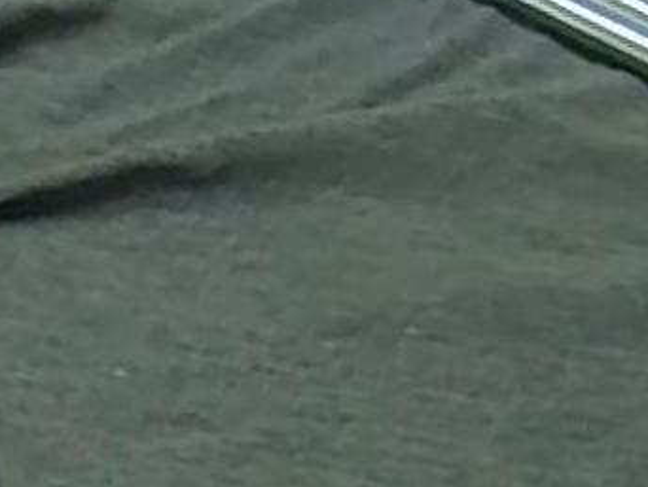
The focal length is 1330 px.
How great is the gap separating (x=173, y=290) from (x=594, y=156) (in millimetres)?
74

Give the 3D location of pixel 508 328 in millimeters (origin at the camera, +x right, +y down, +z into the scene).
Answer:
(28, 13, 203)

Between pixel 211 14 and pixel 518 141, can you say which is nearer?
pixel 518 141

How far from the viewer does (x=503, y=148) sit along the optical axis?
0.226 m

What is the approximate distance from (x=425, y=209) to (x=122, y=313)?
52 mm

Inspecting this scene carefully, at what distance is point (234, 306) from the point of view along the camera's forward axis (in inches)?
8.37

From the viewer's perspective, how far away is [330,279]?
215 mm

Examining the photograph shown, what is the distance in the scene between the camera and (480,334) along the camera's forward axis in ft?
0.666

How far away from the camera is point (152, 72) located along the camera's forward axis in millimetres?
254

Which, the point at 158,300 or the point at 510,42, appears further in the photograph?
the point at 510,42

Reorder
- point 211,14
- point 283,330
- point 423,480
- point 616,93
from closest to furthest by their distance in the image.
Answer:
point 423,480
point 283,330
point 616,93
point 211,14

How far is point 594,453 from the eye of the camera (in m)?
0.188

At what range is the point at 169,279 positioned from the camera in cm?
21.9

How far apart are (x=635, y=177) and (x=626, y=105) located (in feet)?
0.055

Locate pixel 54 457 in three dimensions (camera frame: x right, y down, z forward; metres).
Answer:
(-0.038, 0.031, 0.198)

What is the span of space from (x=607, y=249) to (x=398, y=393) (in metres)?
0.043

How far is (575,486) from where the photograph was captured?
0.185 m

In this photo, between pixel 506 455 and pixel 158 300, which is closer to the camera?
pixel 506 455

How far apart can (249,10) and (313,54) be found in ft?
0.059

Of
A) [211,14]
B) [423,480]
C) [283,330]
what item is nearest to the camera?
[423,480]

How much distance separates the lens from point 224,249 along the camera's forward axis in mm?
222

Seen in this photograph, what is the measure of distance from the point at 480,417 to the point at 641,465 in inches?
0.95

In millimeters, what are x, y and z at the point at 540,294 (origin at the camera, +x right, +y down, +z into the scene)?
(34, 8, 207)
